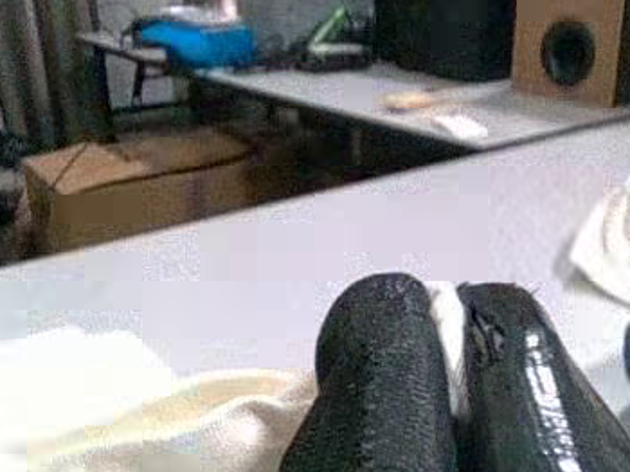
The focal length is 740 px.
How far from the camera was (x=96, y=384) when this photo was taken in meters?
0.405

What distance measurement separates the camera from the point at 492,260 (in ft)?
1.919

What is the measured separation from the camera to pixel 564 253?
595 mm

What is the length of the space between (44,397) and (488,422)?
36.3cm

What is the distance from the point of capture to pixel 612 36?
1.041 meters

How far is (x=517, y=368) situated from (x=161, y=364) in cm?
40.0

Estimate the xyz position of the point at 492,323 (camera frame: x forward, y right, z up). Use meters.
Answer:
(0.079, 0.020, -0.010)

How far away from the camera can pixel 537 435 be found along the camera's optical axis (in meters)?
0.061

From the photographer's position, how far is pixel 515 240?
625 millimetres

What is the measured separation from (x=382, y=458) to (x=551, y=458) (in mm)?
14

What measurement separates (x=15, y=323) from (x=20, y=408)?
0.455ft

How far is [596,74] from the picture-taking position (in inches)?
42.43

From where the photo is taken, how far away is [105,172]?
1252 millimetres

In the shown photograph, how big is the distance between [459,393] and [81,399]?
0.348m

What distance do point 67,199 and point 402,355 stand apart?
1.166m

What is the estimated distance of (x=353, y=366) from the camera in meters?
0.072

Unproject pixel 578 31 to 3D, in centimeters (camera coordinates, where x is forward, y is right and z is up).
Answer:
(108.4, 40.2, 31.1)

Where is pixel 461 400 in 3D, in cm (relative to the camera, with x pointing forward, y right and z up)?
(7.5, 1.5, -1.8)
